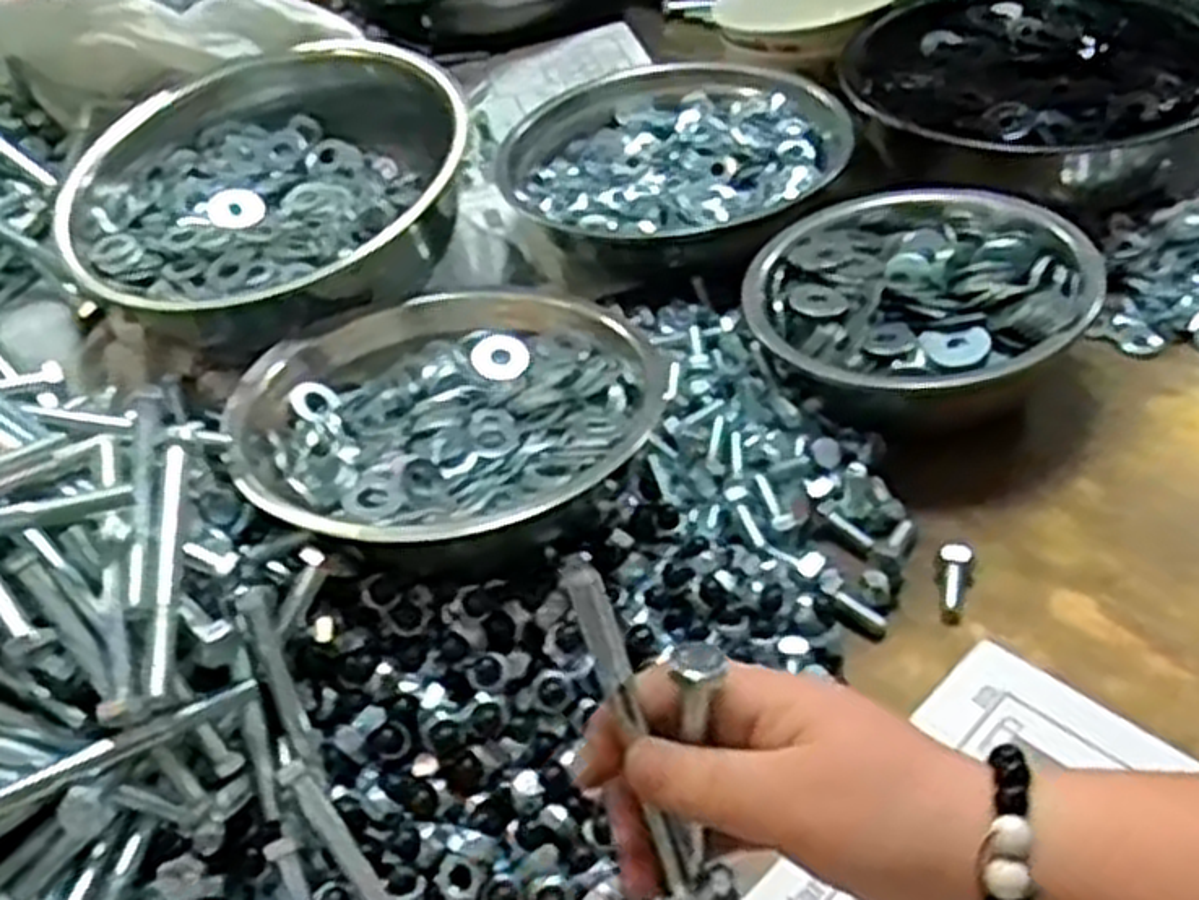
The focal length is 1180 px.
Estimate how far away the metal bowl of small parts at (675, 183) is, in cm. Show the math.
Edges: (496, 187), (856, 135)
Real size ≈ 23.8 cm
Size in pixels = sqrt((856 - 496)^2 + (187 - 135)^2) = 364 px
Distance = focal length * real size / size in pixels = 1180 * 23.8 / 364 = 77.2 cm
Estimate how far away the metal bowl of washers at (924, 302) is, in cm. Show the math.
Edges: (742, 289), (1105, 289)
Real size ≈ 19.2 cm
Size in pixels = 1105 - 742 = 363 px
Distance = focal length * real size / size in pixels = 1180 * 19.2 / 363 = 62.4 cm
